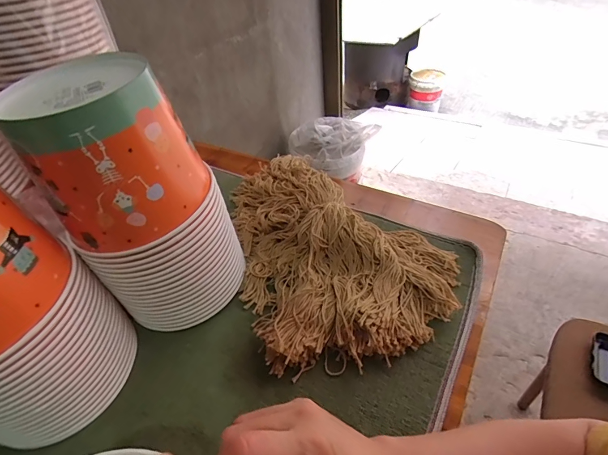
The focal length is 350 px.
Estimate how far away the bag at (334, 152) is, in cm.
139.5
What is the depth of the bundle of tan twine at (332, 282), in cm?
49.5
